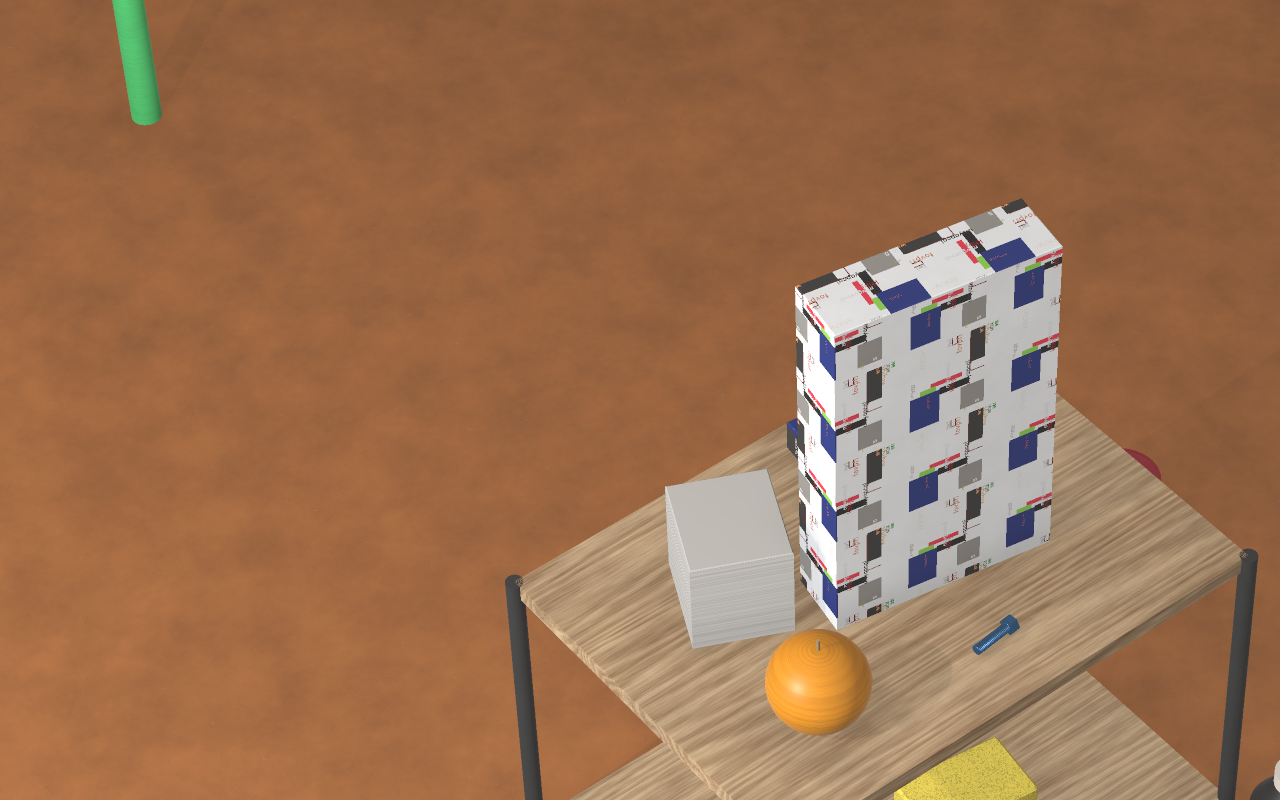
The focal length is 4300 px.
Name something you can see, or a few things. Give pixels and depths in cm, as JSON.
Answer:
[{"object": "bolt", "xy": [997, 634], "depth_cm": 306.7}]

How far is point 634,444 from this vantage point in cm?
362.6

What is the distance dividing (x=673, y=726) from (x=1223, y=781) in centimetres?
50.6

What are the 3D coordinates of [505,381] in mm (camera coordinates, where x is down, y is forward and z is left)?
(-16, 3684, 115)

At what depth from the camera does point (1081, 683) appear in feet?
11.18

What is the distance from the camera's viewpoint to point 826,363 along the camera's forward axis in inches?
114.38

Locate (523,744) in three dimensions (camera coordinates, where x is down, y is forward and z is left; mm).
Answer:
(261, 3257, 88)

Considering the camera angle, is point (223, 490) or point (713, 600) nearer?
point (713, 600)

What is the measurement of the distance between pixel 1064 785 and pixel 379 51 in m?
1.07

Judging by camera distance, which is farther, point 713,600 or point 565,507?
point 565,507

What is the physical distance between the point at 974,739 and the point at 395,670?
0.61m

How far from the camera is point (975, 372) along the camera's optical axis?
116.89 inches

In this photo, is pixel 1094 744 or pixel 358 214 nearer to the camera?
pixel 1094 744

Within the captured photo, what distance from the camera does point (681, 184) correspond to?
3.85 metres

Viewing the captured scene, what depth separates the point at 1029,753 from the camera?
3.36 meters

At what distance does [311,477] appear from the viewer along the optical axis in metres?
3.61

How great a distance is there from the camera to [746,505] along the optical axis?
306.3 centimetres

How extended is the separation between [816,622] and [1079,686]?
38.7cm
